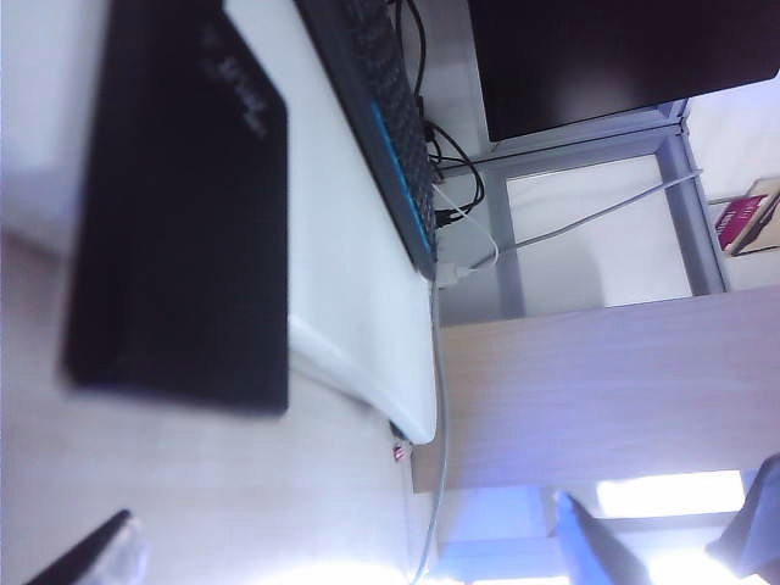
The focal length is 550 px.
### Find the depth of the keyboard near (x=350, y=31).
roughly 292 millimeters

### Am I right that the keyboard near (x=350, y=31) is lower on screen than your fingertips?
no

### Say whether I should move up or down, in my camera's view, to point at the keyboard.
up

